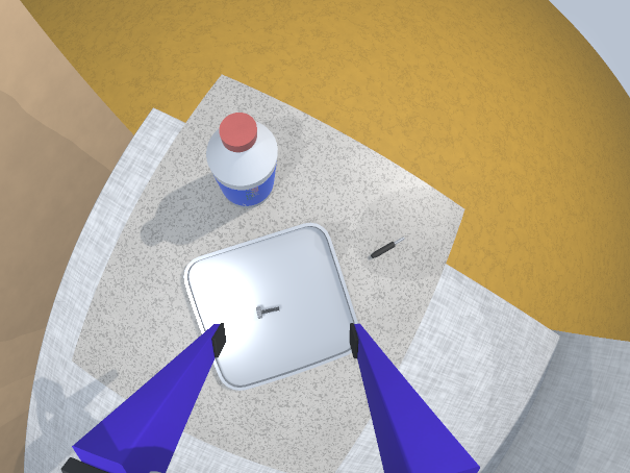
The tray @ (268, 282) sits 360 mm from the camera.
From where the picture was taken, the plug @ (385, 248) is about 384 mm away.
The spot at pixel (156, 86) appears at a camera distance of 1269 mm.
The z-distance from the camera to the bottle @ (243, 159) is 239 mm.
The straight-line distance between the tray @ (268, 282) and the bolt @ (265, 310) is 35 mm.
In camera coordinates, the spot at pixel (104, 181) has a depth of 629 mm.
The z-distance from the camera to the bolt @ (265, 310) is 346 mm.
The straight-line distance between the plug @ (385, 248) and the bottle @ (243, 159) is 226 mm.
